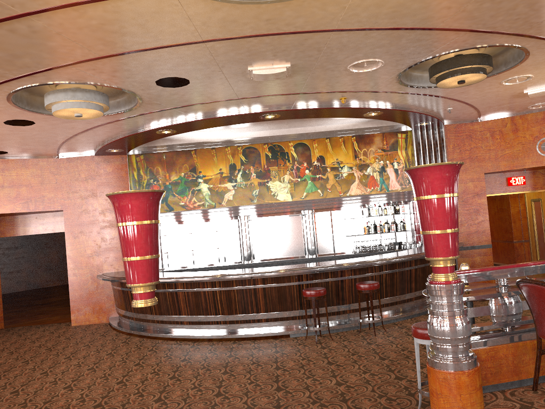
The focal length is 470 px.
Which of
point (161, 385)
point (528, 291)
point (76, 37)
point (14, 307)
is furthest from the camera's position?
point (14, 307)

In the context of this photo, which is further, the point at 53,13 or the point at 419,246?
the point at 419,246

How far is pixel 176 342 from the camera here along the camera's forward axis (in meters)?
7.55

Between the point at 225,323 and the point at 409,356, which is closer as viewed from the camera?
the point at 409,356

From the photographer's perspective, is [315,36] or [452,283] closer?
[452,283]

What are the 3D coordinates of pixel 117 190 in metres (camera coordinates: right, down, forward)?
(-3.34, -0.43, 10.17)

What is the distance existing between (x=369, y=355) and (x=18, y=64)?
17.0ft

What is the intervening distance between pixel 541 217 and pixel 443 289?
9483 mm

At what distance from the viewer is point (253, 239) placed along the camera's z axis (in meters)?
10.5

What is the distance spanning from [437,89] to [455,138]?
3.14m

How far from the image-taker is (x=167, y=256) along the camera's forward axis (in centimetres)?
1047

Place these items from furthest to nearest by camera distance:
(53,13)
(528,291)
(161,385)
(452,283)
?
(161,385), (53,13), (528,291), (452,283)

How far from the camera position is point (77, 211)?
1001 cm

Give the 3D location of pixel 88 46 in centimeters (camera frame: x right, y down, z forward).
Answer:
(-178, -159, 455)

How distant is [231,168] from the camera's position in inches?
407

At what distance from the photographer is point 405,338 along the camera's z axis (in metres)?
6.58

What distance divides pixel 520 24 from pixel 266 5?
9.31ft

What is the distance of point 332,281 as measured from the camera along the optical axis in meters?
7.42

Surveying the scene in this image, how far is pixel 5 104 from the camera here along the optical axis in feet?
20.2

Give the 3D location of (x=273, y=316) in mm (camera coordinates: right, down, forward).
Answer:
(12, 1640, 7375)

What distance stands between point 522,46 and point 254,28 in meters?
3.39

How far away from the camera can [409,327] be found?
23.7 feet

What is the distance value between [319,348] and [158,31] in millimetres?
4453
